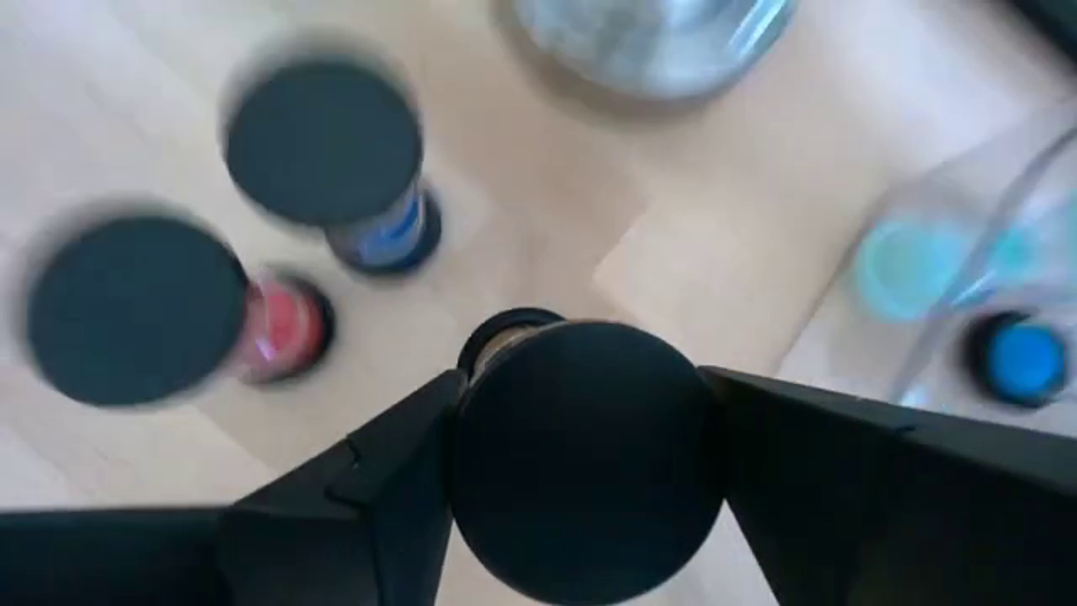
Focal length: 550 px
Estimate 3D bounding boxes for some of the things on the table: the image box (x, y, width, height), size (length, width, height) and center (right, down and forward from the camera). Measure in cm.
1. blue spool with black top: [964, 311, 105, 98]; [4.0, 3.6, 2.1]; [21.0, 2.5, 24.5] cm

